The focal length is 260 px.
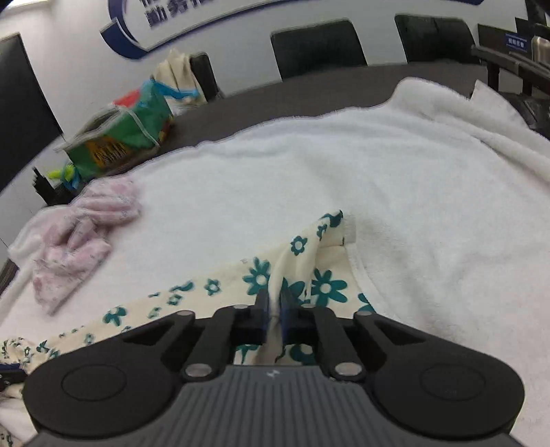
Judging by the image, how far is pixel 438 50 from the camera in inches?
32.40

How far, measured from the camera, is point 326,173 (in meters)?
0.268

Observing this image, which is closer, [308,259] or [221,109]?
[308,259]

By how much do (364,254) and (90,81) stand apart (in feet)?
9.564

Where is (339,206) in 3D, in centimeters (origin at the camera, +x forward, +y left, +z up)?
(22.7, -5.7, 2.4)

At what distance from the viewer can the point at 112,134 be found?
47.0 centimetres

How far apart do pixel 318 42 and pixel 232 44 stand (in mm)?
1099

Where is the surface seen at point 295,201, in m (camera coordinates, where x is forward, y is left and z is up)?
(0.253, -0.020, 0.031)

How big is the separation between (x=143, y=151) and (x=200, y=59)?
47.64 inches

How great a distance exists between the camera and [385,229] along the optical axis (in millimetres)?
190

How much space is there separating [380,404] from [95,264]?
35.5 cm

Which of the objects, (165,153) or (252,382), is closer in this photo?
(252,382)

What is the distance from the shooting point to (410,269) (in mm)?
159

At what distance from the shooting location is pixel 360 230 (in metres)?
0.201

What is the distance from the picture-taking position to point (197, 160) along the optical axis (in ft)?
1.312

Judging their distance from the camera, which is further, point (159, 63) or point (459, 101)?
point (159, 63)

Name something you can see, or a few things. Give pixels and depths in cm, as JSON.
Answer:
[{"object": "white terry towel", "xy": [344, 179], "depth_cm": 25.1}]

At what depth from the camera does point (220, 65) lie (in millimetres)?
1864
